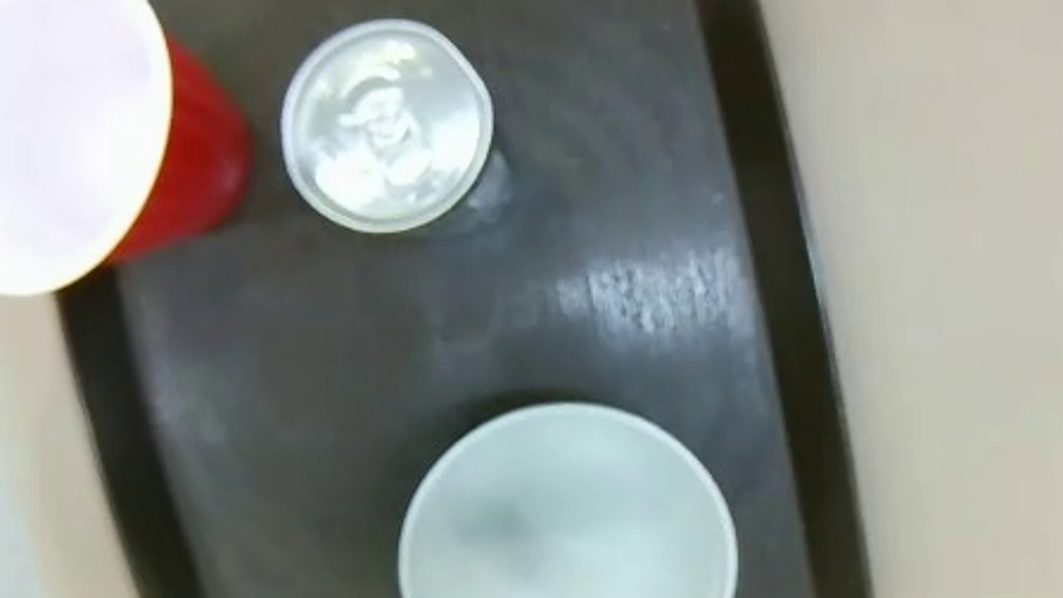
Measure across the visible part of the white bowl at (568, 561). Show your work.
Physical size ≈ 13.4 cm
Edges: (399, 562), (736, 562)
Size in pixels = 736 - 399 = 337 px
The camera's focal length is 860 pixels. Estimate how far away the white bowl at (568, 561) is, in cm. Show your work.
Distance = focal length · physical size / size in pixels = 860 · 13.4 / 337 = 34.2 cm
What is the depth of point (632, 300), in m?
0.337
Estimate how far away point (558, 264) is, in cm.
33.1
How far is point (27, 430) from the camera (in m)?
0.308
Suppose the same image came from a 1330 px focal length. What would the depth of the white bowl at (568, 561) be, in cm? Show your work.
Distance = focal length · physical size / size in pixels = 1330 · 13.4 / 337 = 52.9 cm
